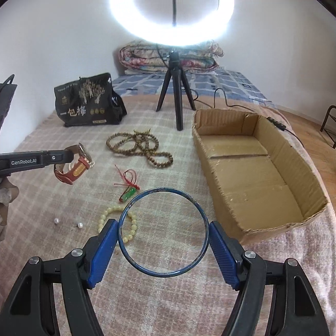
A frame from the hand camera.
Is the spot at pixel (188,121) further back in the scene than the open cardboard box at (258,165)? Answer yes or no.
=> yes
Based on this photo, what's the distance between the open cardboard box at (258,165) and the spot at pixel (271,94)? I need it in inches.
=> roughly 64.1 inches
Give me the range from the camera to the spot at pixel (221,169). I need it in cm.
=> roughly 26.6 centimeters
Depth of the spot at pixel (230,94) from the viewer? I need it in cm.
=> roughly 62.8 centimeters
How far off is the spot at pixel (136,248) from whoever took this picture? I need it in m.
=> roughly 0.180 meters
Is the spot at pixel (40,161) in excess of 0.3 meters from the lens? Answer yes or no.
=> no
